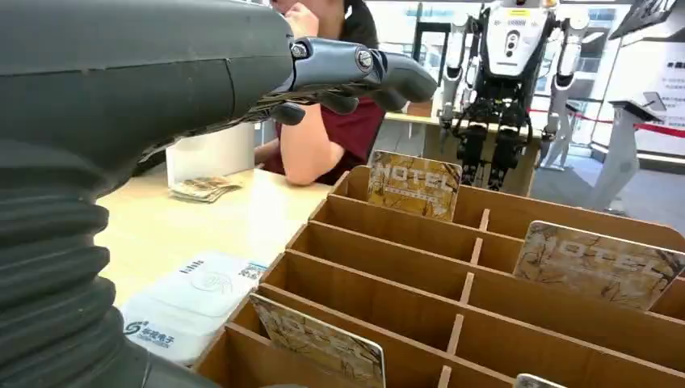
the point at (324, 250) depth from viewpoint (millimetres) = 235
depth of the white reader (millimetres) = 286
